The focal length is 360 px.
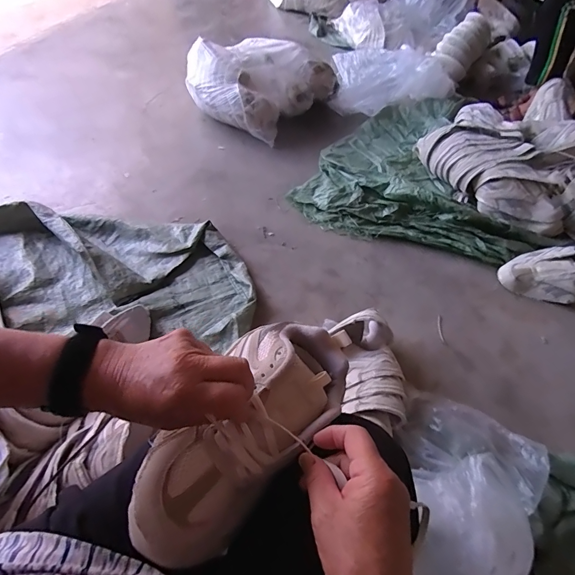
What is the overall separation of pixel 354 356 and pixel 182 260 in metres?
0.53

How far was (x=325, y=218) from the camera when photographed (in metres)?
1.08

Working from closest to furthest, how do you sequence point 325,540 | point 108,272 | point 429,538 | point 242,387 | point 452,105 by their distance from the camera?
1. point 325,540
2. point 242,387
3. point 429,538
4. point 108,272
5. point 452,105

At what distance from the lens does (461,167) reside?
110.7 cm

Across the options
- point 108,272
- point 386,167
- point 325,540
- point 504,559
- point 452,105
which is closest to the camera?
point 325,540

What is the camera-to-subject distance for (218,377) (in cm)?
27.5

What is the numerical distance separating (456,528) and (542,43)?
4.898 feet

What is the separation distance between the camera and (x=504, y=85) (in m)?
1.51

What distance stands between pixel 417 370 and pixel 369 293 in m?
0.23

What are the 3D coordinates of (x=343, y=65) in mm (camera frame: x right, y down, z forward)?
(225, -896, 1449)

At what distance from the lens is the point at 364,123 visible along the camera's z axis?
1.35m

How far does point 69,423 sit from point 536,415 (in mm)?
943

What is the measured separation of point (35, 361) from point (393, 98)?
150.6cm

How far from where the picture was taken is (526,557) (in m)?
0.55

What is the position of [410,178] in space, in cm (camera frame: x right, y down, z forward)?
(41.3, -36.6, 120.1)

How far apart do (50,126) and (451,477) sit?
1.52m

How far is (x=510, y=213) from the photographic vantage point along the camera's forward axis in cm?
106.6

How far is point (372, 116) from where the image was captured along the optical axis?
1334 millimetres

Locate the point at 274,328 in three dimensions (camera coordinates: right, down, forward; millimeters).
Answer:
(-14, 43, 378)

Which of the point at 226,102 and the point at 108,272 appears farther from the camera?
the point at 226,102

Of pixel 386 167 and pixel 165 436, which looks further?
pixel 386 167

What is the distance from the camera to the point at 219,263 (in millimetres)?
981

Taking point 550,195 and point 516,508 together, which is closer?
point 516,508
